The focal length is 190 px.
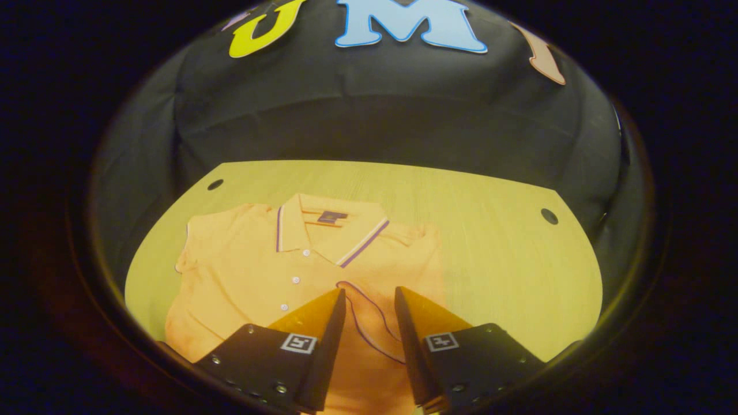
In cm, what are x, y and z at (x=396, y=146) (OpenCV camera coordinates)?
(6.3, -17.6, 40.1)

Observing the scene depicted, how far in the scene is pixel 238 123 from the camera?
0.413m

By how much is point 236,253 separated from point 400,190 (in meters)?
0.299

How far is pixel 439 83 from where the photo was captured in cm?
27.9

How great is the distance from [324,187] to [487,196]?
1.070 ft

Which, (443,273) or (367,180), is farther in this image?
(367,180)

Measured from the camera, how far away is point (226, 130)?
0.431 metres

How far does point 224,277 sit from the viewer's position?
0.177 metres

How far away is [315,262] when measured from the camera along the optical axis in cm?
21.0

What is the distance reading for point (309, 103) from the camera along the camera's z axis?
0.362 metres

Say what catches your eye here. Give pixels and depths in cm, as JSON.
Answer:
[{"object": "shirt", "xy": [259, 276], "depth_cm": 18.9}, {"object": "table", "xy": [490, 242], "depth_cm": 22.7}]

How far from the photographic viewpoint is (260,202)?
0.315m

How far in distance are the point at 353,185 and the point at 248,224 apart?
0.206m

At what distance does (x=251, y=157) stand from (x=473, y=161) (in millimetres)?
651

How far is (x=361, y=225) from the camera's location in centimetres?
25.0

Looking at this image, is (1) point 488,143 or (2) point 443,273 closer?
(2) point 443,273

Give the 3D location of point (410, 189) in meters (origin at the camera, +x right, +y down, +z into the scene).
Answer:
(0.076, -0.047, 0.332)

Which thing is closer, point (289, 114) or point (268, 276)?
point (268, 276)
